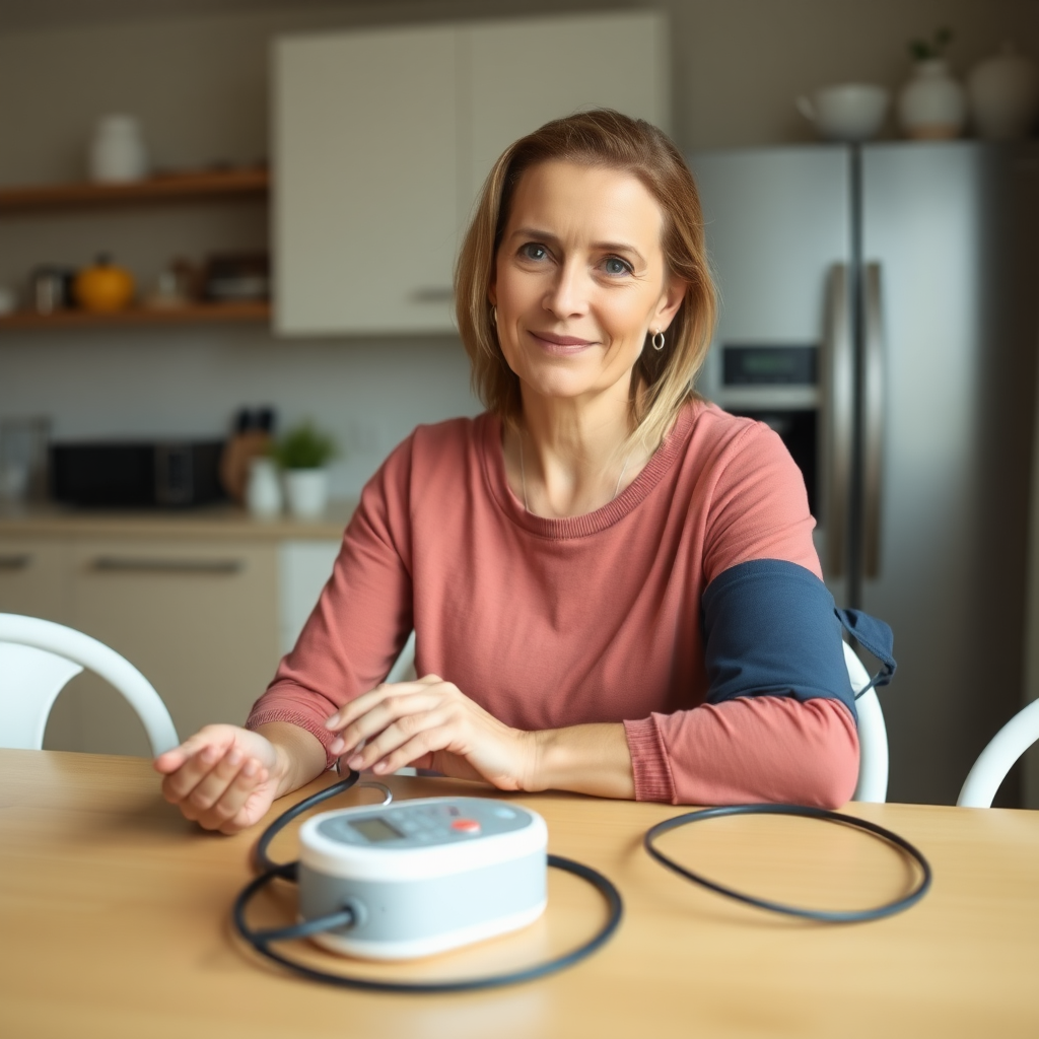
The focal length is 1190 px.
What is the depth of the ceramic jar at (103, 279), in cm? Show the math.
Endpoints: (73, 282), (134, 282)
Actual size ≈ 17.8 cm
Size in pixels = 134 − 73 = 61 px
Depth = focal length × actual size / size in pixels = 1190 × 17.8 / 61 = 347.2 cm
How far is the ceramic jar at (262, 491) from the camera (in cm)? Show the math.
Endpoints: (262, 456), (266, 518)
Actual size ≈ 16.9 cm
Size in pixels = √((266 − 262)² + (518 − 456)²) = 62 px
Depth = focal length × actual size / size in pixels = 1190 × 16.9 / 62 = 324.4 cm
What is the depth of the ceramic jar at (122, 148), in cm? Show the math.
Endpoints: (118, 113), (118, 183)
Actual size ≈ 20.1 cm
Size in pixels = 183 − 113 = 70 px
Depth = focal length × actual size / size in pixels = 1190 × 20.1 / 70 = 341.7 cm
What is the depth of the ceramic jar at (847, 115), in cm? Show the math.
Endpoints: (795, 103), (888, 103)
Actual size ≈ 22.8 cm
Size in pixels = 888 − 795 = 93 px
Depth = focal length × actual size / size in pixels = 1190 × 22.8 / 93 = 291.7 cm
